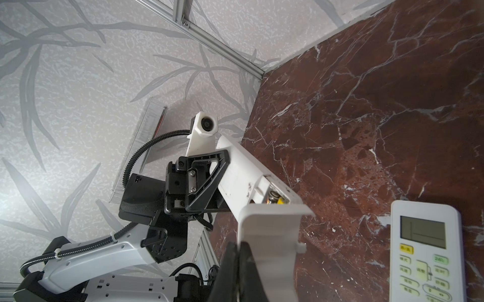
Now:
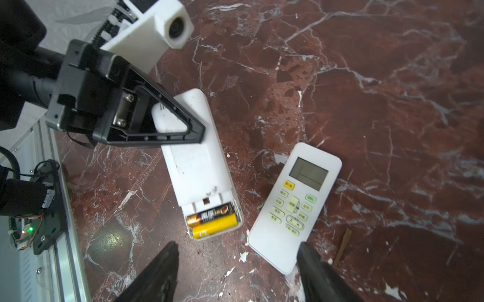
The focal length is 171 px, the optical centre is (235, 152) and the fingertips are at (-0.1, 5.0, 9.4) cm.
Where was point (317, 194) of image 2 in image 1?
[445, 253]
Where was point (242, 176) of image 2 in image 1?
[356, 247]
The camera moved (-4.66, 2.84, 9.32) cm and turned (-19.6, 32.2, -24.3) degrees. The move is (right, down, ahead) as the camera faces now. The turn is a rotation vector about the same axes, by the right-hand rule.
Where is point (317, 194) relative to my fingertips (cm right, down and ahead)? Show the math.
Same point in image 1: (445, 253)
Lens distortion: small, but non-square pixels can throw off triangulation
Depth by eye ≈ 18.7 cm
Right of the camera ≈ 9.0 cm
Down from the camera ≈ 4.3 cm
Offset = (right, down, depth) - fingertips = (9.0, 4.3, 18.7) - (-0.1, 5.0, 9.4) = (9.1, -0.7, 9.3) cm
Between the fingers? no
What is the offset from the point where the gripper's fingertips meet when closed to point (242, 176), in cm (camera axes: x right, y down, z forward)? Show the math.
Same point in image 1: (356, 247)
Lens distortion: small, but non-square pixels can throw off triangulation
Depth by eye ≈ 24.1 cm
Right of the camera ≈ 1.0 cm
Down from the camera ≈ 3.2 cm
Offset = (right, down, depth) - fingertips = (1.0, 3.2, 24.1) - (-0.1, 5.0, 9.4) = (1.1, -1.8, 14.7) cm
Between the fingers? no
